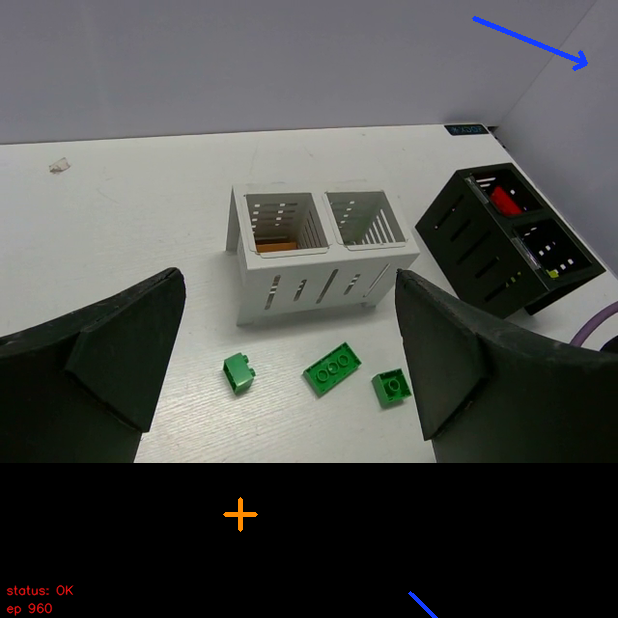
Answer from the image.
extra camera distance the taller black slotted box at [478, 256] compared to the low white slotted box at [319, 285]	0.085 m
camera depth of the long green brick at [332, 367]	0.441 m
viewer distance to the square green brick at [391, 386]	0.439 m
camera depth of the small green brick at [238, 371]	0.391 m
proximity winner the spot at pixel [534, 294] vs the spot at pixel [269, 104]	The spot at pixel [534, 294]
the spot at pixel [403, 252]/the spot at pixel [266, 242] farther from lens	The spot at pixel [266, 242]
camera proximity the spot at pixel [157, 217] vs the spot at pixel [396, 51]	The spot at pixel [157, 217]
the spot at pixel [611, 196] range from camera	0.684 m
